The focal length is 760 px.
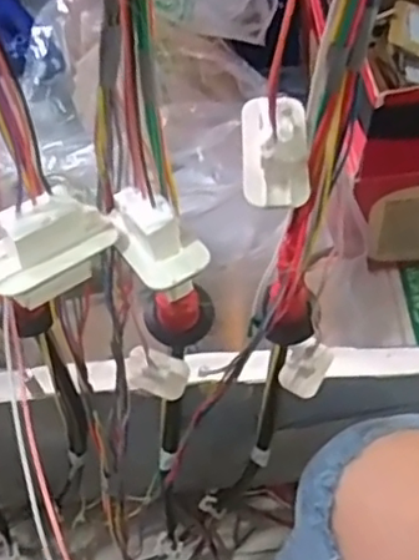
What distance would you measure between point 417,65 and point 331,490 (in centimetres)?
47.7

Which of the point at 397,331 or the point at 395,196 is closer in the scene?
the point at 395,196

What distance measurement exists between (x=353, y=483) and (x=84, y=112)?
390 millimetres

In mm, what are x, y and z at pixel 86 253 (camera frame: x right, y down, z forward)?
(-36, -8, 223)

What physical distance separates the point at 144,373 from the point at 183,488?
345mm

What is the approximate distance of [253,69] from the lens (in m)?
0.63

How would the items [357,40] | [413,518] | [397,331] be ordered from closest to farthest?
[357,40] → [413,518] → [397,331]

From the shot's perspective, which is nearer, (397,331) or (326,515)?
(326,515)

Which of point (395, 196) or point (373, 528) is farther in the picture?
point (395, 196)

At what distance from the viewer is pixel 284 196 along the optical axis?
250 mm

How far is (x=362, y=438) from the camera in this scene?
1.304 ft

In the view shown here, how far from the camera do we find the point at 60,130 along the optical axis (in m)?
0.63

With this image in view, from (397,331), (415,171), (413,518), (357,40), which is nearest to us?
(357,40)

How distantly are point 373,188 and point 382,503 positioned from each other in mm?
268

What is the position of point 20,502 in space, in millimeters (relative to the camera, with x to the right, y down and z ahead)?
(-171, 201, 688)

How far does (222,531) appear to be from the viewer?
74.6 cm

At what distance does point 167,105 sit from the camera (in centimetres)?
61.6

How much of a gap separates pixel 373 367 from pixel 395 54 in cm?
36.2

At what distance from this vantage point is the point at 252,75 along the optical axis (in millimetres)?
625

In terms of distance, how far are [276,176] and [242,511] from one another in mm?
567

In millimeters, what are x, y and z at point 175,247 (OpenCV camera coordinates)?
(-10, -10, 227)

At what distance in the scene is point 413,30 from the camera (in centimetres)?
71.9

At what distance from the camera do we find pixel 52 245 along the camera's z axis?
22.1 cm
